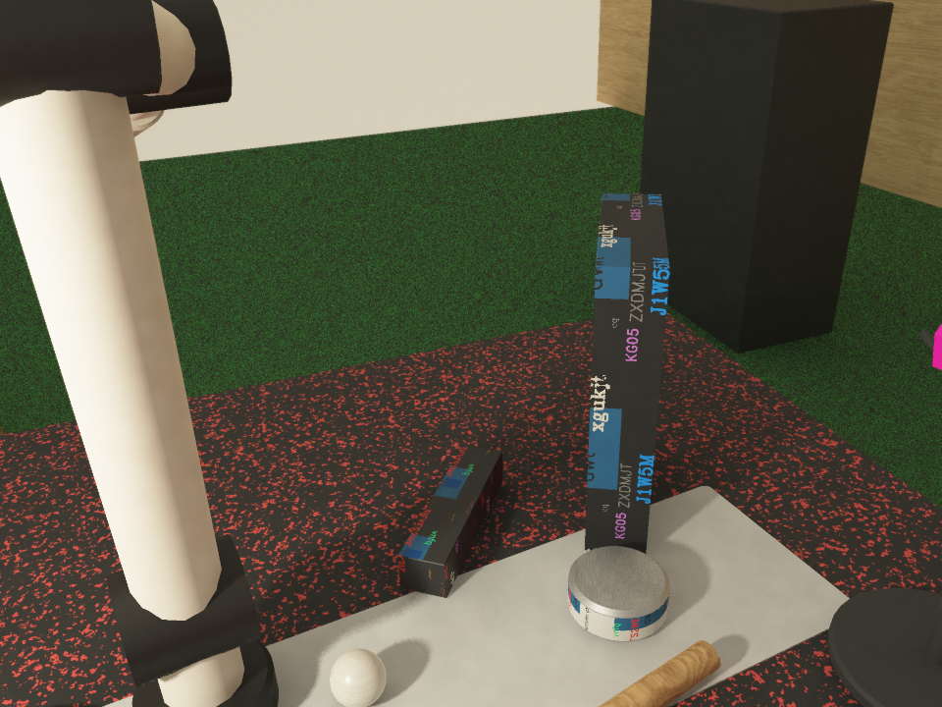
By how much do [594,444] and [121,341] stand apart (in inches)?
16.84

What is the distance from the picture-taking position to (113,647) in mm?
699

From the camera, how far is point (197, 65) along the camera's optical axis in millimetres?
600

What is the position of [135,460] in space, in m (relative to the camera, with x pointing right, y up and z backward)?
(-0.187, -0.059, -0.462)

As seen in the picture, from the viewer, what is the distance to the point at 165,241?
3.40 meters

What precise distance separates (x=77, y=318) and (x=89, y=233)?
4.8 cm

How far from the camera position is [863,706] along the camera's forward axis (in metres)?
0.62

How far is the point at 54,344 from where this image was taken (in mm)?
426

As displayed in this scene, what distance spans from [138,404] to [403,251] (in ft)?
9.13

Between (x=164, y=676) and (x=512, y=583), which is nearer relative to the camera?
(x=164, y=676)

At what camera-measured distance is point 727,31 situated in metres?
2.15

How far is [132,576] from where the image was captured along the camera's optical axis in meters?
0.53

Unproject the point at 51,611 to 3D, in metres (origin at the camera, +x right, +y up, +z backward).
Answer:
(-0.374, -0.230, -0.739)

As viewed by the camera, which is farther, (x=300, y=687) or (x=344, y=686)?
(x=300, y=687)

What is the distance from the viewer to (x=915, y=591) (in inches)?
27.68

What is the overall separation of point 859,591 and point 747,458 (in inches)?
8.16

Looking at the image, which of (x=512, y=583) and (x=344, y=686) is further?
(x=512, y=583)
